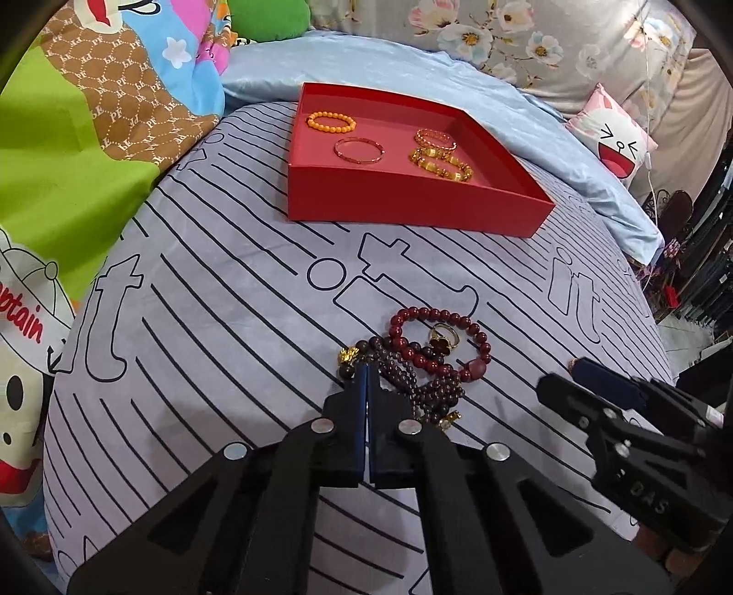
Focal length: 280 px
I want to know how far the lilac striped sheet at pixel (229, 320) is from the camera.
A) 0.08 meters B) 0.15 meters C) 0.59 meters D) 0.30 meters
-> B)
If I drew a straight line from the spot at (446, 84) to the lilac striped sheet at pixel (229, 320), how long would it be?
A) 0.37 meters B) 0.67 meters
-> B)
From the camera, how far is the light blue cover at pixel (412, 59)?
A) 0.65 meters B) 1.39 meters
-> A)
I want the one farther from the camera, the spot at (527, 101) or the red tray at pixel (412, 201).
A) the spot at (527, 101) B) the red tray at pixel (412, 201)
-> A)
Along the viewing direction, how far away is the spot at (446, 84)?
A) 0.50 meters B) 1.06 meters
-> A)
